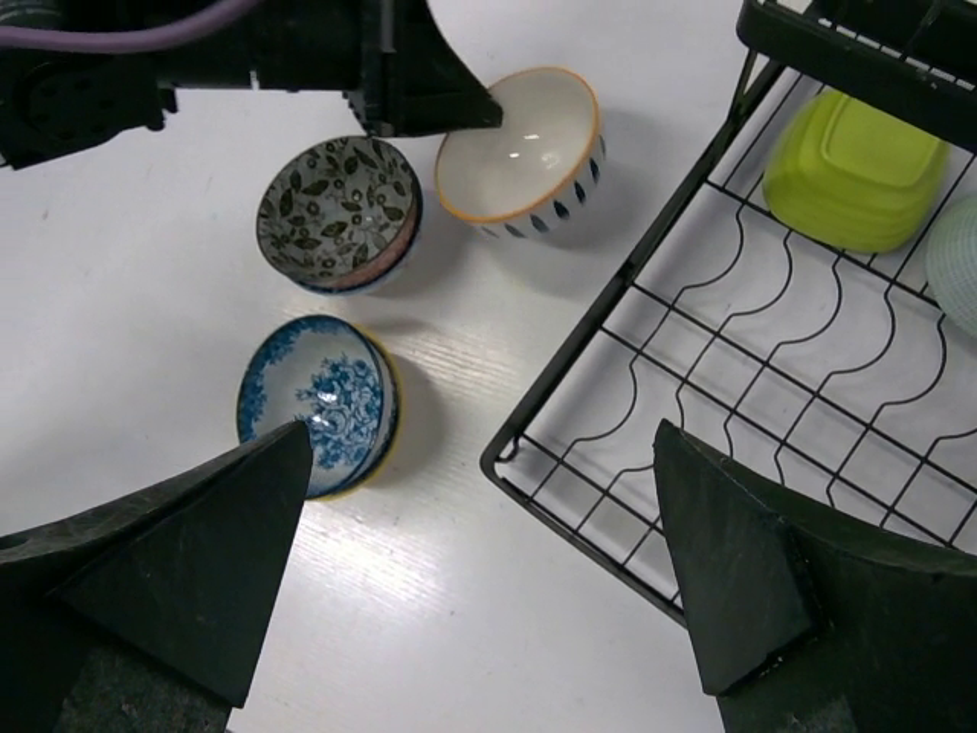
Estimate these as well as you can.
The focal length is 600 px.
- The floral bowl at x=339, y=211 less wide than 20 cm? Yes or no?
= Yes.
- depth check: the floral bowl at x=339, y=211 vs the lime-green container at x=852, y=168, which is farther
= floral bowl
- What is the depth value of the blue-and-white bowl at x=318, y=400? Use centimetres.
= 43.5
